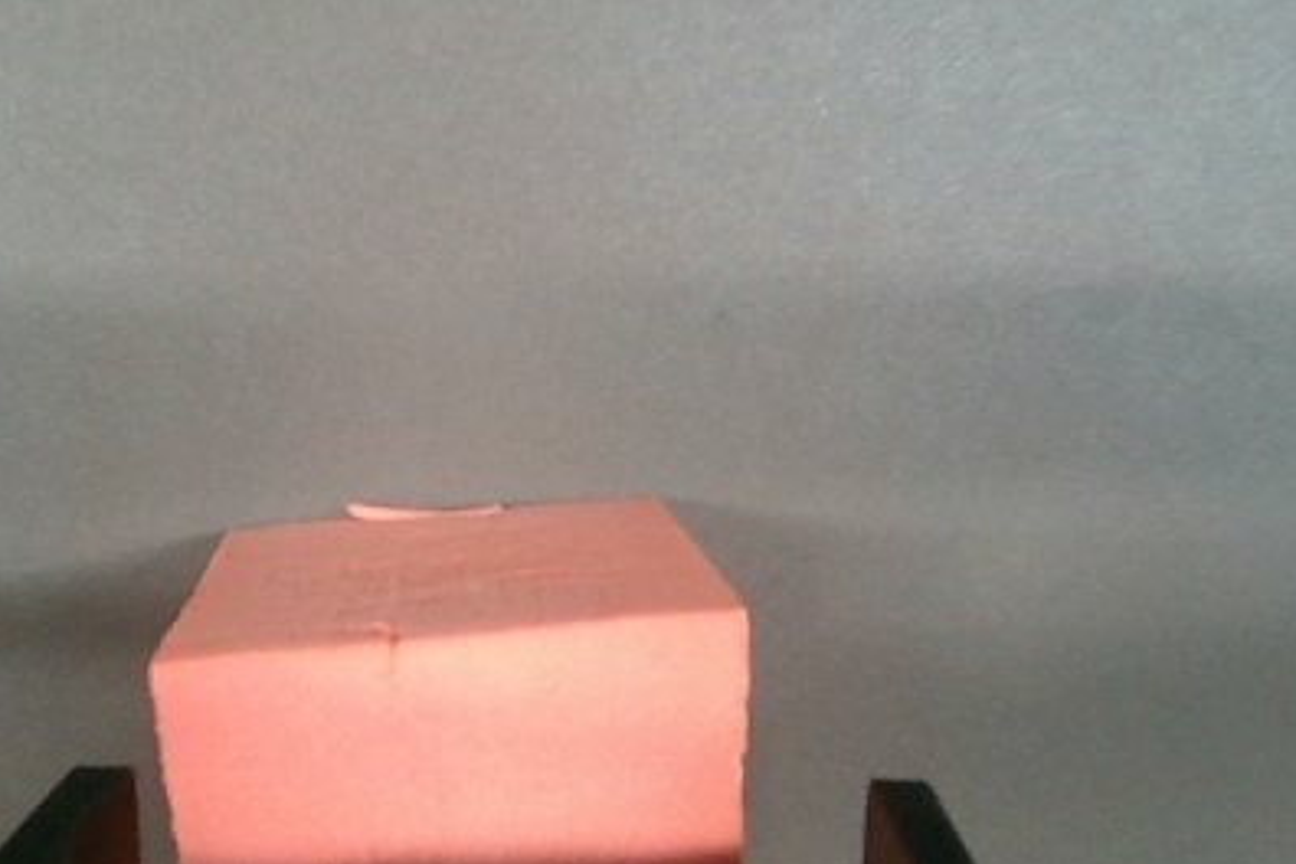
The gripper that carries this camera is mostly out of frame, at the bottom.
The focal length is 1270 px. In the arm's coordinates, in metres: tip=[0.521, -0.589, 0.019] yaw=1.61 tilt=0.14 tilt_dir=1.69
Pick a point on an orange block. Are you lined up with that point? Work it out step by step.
Orange block: at (459, 803)
Spot straight below the gripper: (503, 853)
Gap right in the picture ≈ -0.006 m
Gap up in the picture ≈ 0.022 m
Picture right, in the arm's axes = (cos(yaw), sin(yaw)) = (cos(1.61), sin(1.61)) = (-0.039, 0.999)
Picture up, in the arm's axes = (-sin(yaw), cos(yaw)) = (-0.999, -0.039)
Move = gap right × picture right + gap up × picture up = -0.006 × (-0.039, 0.999) + 0.022 × (-0.999, -0.039) = (-0.022, -0.007) m
New position = tip + move = (0.521, -0.589) + (-0.022, -0.007) = (0.499, -0.596) m
Distance to move = √((-0.022)² + (-0.007)²) = 0.023 m
Lined up (within 0.02 m)? 0.023 ≥ 0.02, so no
